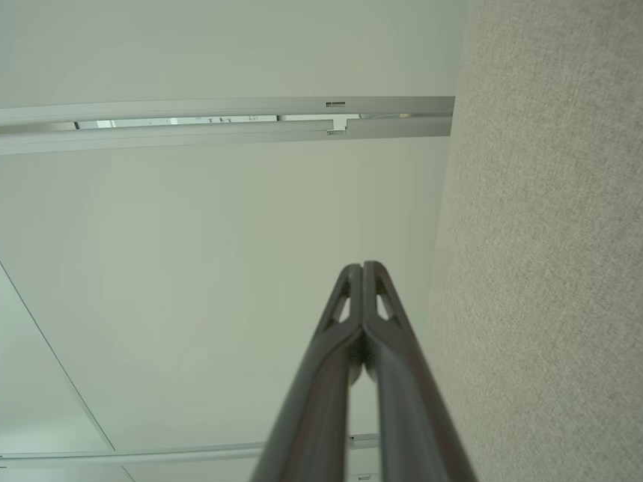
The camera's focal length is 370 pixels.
- camera-to-point at (220, 198) distance: 0.752 m.
- estimated depth of the point at (17, 229): 0.787 m.
- camera range to the point at (102, 413): 1.079 m.
- straight-line distance the point at (17, 229) to the point at (131, 46): 0.461 m.
- foreground pick, the point at (591, 174) vs the point at (131, 46): The point at (591, 174).
